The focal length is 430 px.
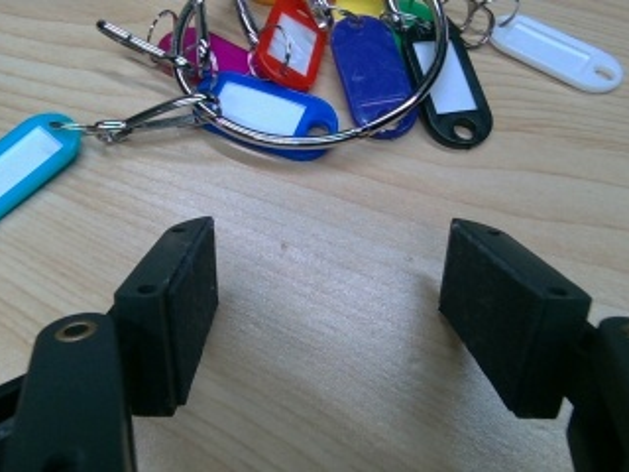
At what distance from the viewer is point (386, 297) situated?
0.364 feet

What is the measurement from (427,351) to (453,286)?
22 mm

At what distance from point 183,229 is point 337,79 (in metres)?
0.086

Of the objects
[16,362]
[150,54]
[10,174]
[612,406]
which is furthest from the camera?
[150,54]

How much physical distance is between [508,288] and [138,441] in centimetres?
8.3

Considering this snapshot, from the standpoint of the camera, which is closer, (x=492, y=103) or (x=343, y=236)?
(x=343, y=236)

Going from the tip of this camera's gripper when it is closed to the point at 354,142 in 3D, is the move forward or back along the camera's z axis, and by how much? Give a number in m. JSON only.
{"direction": "forward", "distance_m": 0.022}

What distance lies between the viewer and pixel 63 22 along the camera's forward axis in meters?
0.159

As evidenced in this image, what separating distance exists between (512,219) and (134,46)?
13.3 centimetres

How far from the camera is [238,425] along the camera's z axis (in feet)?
0.313

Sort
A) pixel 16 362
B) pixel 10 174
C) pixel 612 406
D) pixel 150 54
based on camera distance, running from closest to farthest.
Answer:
pixel 612 406 → pixel 16 362 → pixel 10 174 → pixel 150 54

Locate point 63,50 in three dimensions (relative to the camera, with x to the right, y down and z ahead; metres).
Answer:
(-0.091, -0.068, 0.151)

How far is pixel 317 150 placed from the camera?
130 millimetres

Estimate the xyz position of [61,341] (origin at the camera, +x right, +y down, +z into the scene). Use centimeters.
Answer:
(-3.6, 1.5, 5.9)

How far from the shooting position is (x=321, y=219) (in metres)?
0.121

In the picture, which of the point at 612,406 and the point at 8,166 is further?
the point at 8,166

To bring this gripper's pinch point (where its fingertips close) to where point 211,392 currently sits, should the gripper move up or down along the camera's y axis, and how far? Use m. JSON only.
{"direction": "down", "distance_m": 0.030}

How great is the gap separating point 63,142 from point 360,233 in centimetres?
9.2

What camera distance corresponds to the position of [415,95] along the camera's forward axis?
129mm

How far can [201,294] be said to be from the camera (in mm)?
82

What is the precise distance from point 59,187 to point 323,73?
0.304ft

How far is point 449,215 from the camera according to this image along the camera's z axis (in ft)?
0.405

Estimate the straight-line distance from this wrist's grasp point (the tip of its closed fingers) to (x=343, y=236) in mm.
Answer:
10

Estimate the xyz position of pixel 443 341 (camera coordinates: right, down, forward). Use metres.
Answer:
(0.032, 0.026, 0.106)

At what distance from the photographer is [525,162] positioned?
0.440 ft

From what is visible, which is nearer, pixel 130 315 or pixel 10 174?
pixel 130 315

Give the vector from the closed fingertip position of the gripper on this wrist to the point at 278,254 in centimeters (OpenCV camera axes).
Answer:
(-1.4, -0.1, 0.3)
